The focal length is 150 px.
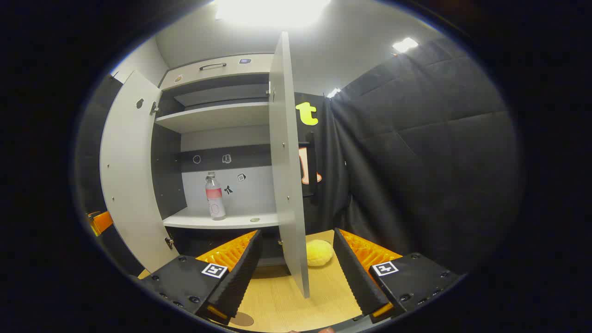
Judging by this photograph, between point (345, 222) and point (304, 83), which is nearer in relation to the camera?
point (345, 222)

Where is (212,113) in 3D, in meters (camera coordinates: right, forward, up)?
(-0.275, 0.393, 0.210)

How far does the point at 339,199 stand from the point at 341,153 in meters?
0.45

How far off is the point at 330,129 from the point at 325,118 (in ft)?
0.52

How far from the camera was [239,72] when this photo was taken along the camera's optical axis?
0.37 metres

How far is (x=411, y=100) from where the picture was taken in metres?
0.55

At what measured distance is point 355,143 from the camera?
106.9cm

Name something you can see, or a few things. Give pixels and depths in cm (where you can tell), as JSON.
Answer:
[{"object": "coaster", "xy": [241, 319]}, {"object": "bottle", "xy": [214, 196], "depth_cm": 43.9}]

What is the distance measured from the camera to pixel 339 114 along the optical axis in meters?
1.25

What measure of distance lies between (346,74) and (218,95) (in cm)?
174.9

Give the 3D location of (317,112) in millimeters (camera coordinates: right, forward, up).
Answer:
(205, 1338, 645)

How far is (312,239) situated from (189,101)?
3.746ft

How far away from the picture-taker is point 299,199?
0.21 metres

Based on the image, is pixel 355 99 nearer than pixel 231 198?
No

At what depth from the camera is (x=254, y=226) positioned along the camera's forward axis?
1.484 feet

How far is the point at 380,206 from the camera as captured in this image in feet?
2.76

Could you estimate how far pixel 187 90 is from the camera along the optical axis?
38.1 cm
